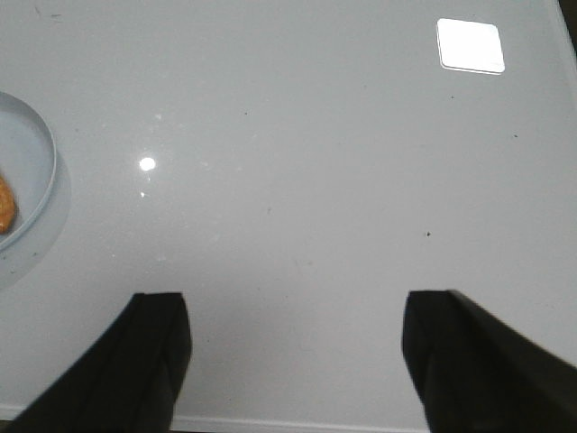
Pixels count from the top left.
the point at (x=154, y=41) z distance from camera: 19 in
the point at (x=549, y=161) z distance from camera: 18 in
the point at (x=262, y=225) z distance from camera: 16 in
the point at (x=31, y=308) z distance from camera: 14 in
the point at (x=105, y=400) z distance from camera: 3 in
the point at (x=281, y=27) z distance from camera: 20 in
